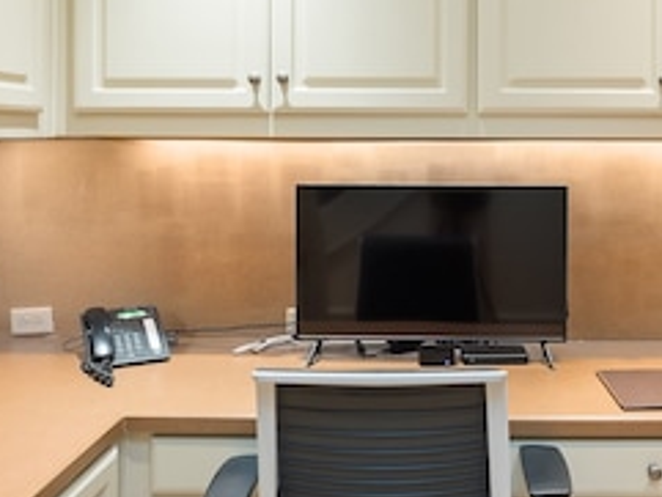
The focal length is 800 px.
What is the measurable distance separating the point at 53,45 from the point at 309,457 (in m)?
1.23

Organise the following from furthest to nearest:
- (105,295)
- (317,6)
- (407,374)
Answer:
(105,295)
(317,6)
(407,374)

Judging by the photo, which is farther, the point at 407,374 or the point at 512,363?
the point at 512,363

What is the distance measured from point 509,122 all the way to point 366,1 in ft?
1.50

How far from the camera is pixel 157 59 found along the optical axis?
2.03m

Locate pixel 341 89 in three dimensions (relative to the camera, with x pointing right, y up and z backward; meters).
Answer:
(0.03, 0.40, -1.96)

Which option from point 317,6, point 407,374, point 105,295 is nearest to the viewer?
point 407,374

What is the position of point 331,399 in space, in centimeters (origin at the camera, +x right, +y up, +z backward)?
(1, -26, -145)

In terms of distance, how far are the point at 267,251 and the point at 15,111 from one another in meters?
0.77

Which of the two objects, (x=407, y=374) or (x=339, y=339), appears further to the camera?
(x=339, y=339)

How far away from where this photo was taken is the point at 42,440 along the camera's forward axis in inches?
67.2

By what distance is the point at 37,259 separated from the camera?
2503 millimetres

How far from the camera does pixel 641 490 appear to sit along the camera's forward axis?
1692 mm

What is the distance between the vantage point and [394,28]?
1.91 meters

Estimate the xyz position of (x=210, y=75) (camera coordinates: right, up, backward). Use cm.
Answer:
(-28, 43, -200)

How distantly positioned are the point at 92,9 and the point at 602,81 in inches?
49.9

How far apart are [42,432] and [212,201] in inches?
33.4

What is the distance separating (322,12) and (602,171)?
92 centimetres

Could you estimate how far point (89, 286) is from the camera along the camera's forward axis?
8.17 feet

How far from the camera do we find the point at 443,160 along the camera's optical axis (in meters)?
2.27

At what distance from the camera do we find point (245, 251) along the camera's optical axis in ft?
7.88

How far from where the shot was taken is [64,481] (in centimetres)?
161
